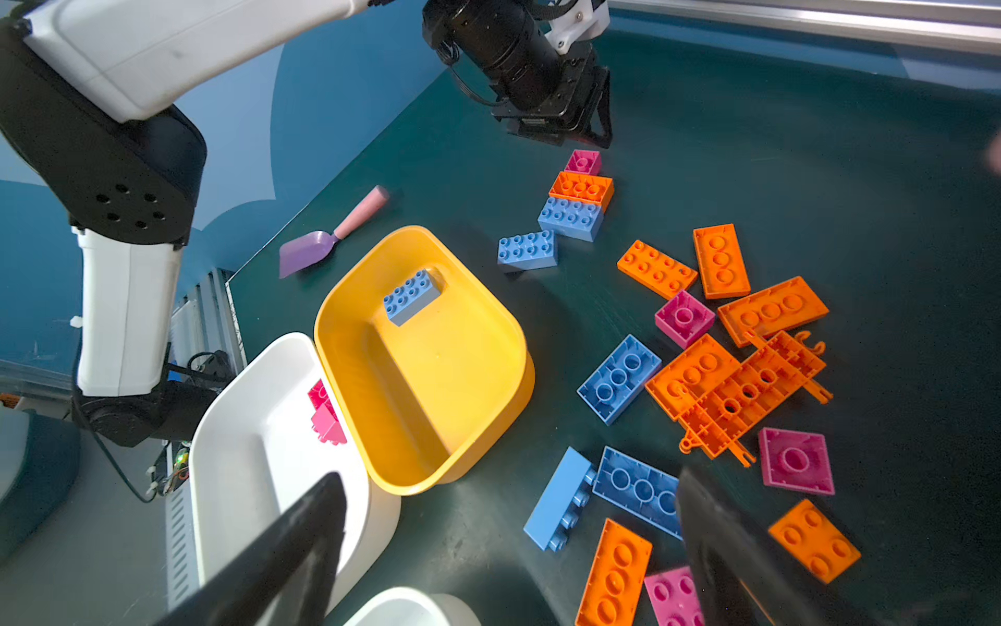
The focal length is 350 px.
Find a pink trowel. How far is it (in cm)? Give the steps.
Position in the image: (307, 249)
Edge pixels: (279, 266), (388, 198)
Size in the image = √((388 - 279)² + (266 - 198)²) = 128 px
Physical size ≈ 20.4 cm
Distance = focal length · physical size / size in the image = 350 · 20.4 / 128 = 55.8 cm
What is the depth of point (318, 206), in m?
0.627
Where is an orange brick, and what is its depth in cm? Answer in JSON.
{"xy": [804, 531], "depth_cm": 21.4}
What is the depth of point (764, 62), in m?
0.398
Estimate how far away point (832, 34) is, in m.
0.325
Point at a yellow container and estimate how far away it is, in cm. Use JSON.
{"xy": [432, 381], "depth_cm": 36.8}
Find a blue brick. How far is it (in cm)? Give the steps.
Position in the image: (617, 381)
Edge pixels: (592, 409), (647, 349)
Size in the image = √((647 - 592)² + (409 - 349)²) = 81 px
Physical size ≈ 6.6 cm
Distance = focal length · physical size / size in the image = 350 · 6.6 / 81 = 28.5 cm
